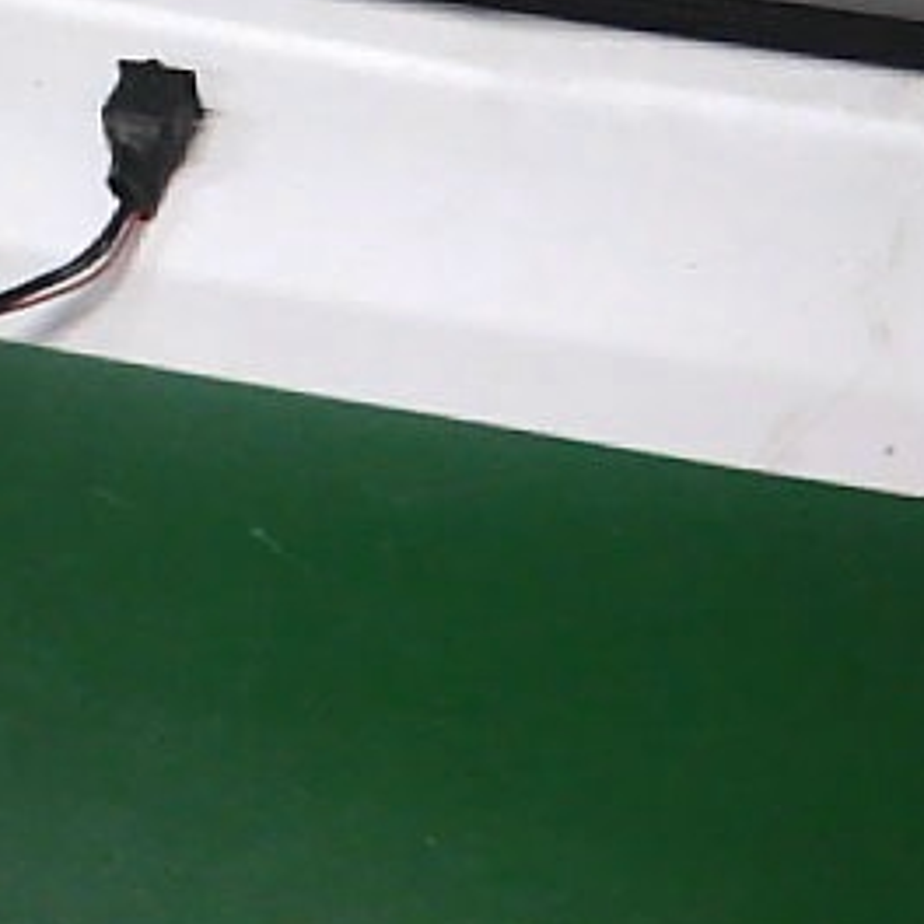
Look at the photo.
The camera sees the small black connector near (152, 117) at a depth of forty-four centimetres.
The estimated length of the small black connector near (152, 117) is four centimetres.
The real width of the small black connector near (152, 117) is roughly two centimetres.
